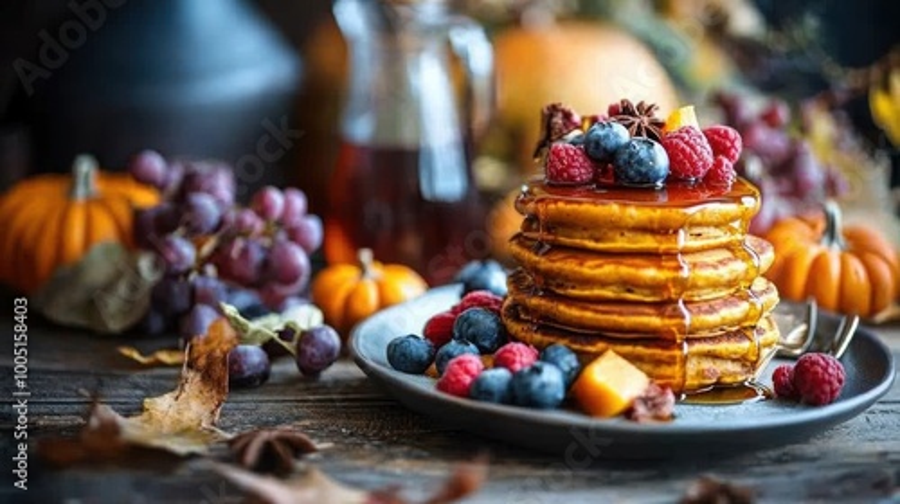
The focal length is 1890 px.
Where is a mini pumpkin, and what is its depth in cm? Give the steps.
Location: (362, 290)
Endpoints: (314, 301), (420, 276)
Span in pixels = √((420 − 314)² + (301 − 276)²) = 109 px
Real span ≈ 4.9 cm
Depth = focal length × real span ÷ span in pixels = 1890 × 4.9 ÷ 109 = 85.0 cm
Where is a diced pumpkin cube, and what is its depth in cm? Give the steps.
Location: (609, 386)
Endpoints: (575, 398), (641, 371)
Span in pixels = √((641 − 575)² + (398 − 371)²) = 71 px
Real span ≈ 2.5 cm
Depth = focal length × real span ÷ span in pixels = 1890 × 2.5 ÷ 71 = 66.5 cm
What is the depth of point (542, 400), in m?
0.654
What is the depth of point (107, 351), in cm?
81.5
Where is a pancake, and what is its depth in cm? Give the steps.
Location: (661, 353)
Endpoints: (510, 335), (758, 360)
Span in pixels = √((758 − 510)² + (360 − 335)²) = 249 px
Real span ≈ 9.0 cm
Depth = focal length × real span ÷ span in pixels = 1890 × 9.0 ÷ 249 = 68.3 cm
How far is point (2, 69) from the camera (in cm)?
102.4
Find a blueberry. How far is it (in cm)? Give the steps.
Location: (641, 162)
Endpoints: (612, 164), (668, 162)
Span in pixels = √((668 − 612)² + (164 − 162)²) = 56 px
Real span ≈ 2.0 cm
Depth = focal length × real span ÷ span in pixels = 1890 × 2.0 ÷ 56 = 67.5 cm
